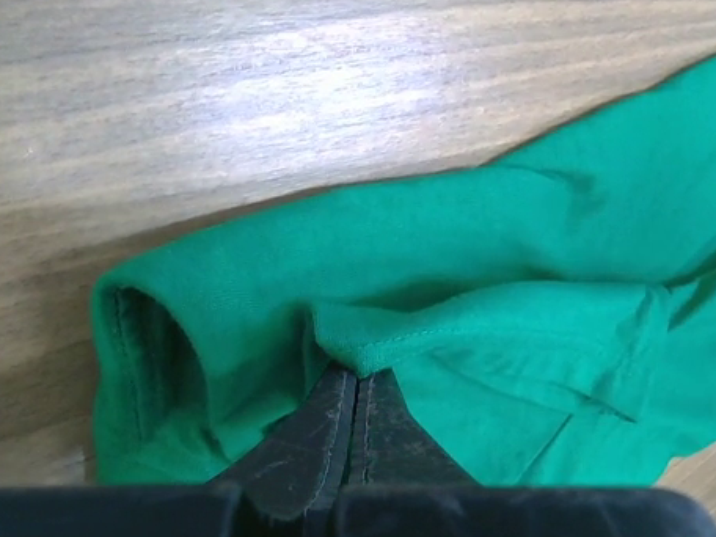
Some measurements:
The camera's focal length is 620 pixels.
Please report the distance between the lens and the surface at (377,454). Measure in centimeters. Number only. 9
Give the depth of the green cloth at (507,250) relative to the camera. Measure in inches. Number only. 8
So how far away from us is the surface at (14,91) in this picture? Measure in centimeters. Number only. 13
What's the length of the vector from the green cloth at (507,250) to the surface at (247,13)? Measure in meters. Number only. 0.11
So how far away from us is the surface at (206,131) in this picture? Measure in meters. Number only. 0.15
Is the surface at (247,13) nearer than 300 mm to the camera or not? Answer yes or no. yes
